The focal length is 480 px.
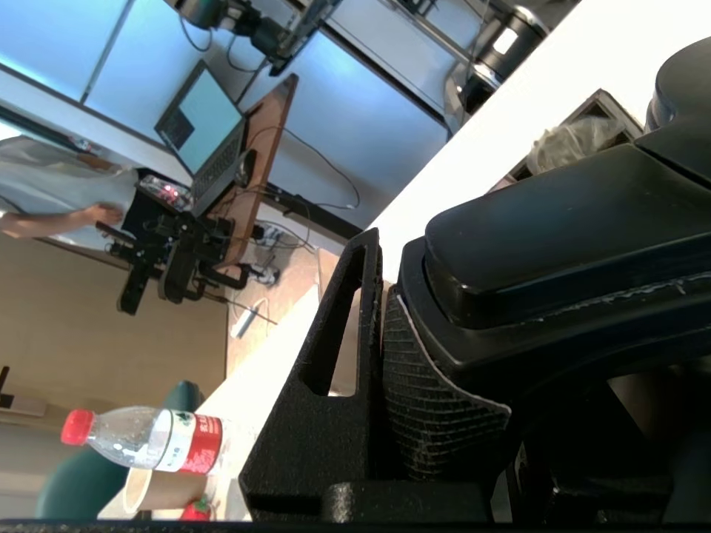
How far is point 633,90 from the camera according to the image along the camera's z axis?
368mm

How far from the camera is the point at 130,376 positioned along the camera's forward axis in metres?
2.499

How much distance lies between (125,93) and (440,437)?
172.1 cm

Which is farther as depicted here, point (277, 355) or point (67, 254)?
point (67, 254)

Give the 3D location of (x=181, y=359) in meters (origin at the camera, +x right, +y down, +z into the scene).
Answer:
(-0.962, 0.520, 2.745)

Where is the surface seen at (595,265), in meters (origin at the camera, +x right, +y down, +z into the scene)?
(0.032, 0.000, 0.062)

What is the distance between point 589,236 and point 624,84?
388mm

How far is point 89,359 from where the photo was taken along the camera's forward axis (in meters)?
2.419

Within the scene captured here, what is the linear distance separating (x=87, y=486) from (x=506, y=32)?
1.782 meters

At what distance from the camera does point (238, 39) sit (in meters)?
1.384

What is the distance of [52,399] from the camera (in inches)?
86.30

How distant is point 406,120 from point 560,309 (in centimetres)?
186.1

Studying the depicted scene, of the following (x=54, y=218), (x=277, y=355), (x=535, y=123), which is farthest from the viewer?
(x=54, y=218)

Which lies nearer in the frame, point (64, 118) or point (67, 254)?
point (64, 118)

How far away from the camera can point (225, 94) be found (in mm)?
1408

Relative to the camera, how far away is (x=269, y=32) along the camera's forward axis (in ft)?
4.200

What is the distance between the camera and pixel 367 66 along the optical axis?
5.430 ft

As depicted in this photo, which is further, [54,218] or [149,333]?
[149,333]

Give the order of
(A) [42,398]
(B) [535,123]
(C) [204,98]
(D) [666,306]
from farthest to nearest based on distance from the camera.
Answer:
(A) [42,398]
(C) [204,98]
(B) [535,123]
(D) [666,306]

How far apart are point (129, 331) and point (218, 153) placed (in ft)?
5.169

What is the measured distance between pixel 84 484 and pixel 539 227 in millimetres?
1866

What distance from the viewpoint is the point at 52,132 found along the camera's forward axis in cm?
169.7

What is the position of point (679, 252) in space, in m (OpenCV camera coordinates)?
(0.043, -0.002, 0.061)
